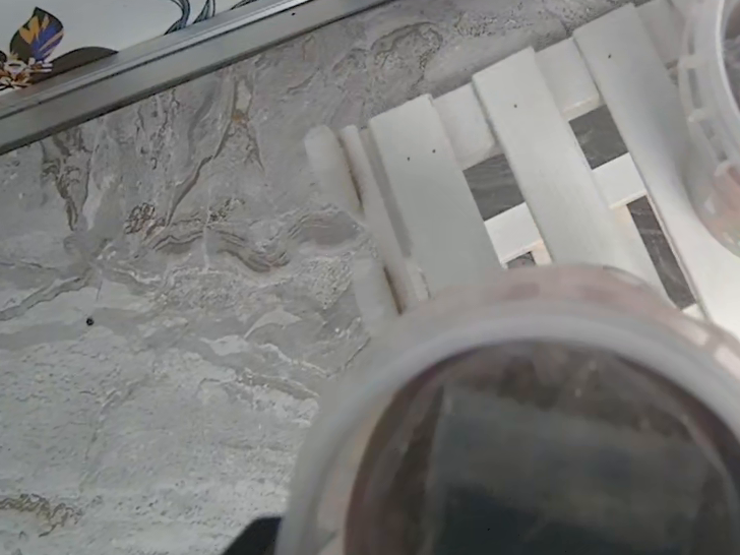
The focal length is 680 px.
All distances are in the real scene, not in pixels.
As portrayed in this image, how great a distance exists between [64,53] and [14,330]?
7.62 inches

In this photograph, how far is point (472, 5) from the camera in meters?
0.50

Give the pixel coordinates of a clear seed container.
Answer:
(550,551)

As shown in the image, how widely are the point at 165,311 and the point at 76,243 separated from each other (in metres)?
0.09

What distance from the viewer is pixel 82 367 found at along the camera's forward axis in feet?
1.75

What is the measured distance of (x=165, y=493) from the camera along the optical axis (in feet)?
1.64

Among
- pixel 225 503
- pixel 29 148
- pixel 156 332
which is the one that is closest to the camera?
pixel 225 503

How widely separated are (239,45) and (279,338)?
215mm

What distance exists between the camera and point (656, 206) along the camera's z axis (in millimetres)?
171

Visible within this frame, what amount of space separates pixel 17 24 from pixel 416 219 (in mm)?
461

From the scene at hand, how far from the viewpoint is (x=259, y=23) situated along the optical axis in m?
0.55

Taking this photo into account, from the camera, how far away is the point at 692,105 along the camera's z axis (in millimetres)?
112

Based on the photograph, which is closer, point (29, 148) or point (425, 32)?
point (425, 32)

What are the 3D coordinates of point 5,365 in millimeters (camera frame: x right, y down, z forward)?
(-230, 48, 548)

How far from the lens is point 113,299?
0.54 metres

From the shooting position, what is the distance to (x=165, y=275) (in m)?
0.53

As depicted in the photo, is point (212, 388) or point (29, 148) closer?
point (212, 388)

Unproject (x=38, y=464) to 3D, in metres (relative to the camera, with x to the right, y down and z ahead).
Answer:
(-0.199, 0.105, 0.528)
